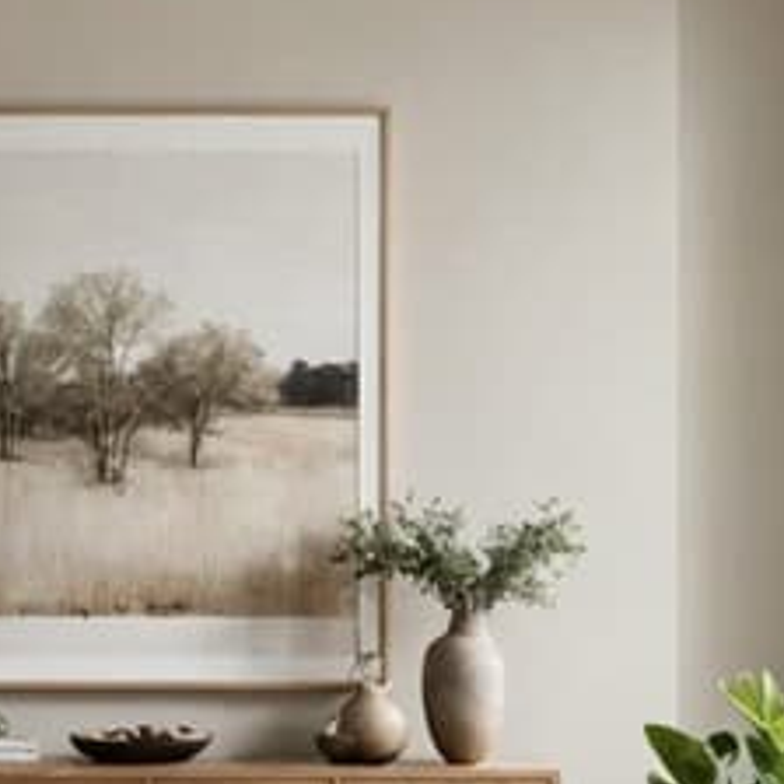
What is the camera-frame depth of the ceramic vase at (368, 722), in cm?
641.4
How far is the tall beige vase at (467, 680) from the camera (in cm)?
641.0
